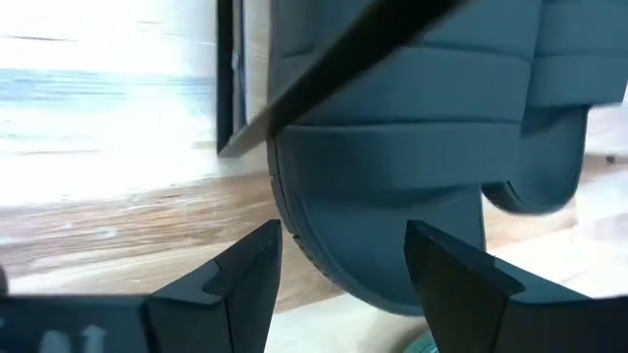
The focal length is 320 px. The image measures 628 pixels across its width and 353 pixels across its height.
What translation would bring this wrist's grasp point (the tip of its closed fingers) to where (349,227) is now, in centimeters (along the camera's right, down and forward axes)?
(0.3, 0.0, 1.3)

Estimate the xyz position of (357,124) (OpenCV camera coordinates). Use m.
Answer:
(0.013, -0.018, 0.101)

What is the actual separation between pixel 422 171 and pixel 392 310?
5.8cm

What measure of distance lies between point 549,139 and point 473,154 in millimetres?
87

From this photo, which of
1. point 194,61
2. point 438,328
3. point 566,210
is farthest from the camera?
point 566,210

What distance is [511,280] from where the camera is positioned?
0.208 ft

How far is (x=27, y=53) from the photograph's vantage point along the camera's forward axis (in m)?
0.14

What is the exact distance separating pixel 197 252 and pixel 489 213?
8.77 inches

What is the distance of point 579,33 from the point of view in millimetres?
142

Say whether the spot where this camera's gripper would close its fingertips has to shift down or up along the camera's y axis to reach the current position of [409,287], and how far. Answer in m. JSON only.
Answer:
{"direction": "down", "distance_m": 0.025}

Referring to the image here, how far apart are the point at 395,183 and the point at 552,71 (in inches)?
3.90

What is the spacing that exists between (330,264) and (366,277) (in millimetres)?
16

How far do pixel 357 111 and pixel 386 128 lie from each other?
1.1 cm

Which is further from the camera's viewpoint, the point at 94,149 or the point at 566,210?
the point at 566,210

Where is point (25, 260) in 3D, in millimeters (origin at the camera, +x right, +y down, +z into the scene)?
(-125, 35, 135)

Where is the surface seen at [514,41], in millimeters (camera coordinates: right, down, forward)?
(72, -50, 114)

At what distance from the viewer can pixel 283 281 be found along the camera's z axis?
18.1 cm

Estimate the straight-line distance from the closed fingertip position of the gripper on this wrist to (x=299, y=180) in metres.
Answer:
0.02

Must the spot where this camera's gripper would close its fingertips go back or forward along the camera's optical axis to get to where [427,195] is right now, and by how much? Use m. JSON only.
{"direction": "forward", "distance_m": 0.027}

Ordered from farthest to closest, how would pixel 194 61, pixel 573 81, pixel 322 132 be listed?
pixel 194 61
pixel 573 81
pixel 322 132

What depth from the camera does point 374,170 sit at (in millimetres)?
105

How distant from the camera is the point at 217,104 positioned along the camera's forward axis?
172mm

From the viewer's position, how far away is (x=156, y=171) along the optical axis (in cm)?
15.8

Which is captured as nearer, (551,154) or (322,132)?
(322,132)

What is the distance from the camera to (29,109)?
0.455 ft

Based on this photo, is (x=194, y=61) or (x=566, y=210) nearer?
(x=194, y=61)

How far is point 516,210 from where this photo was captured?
0.16m
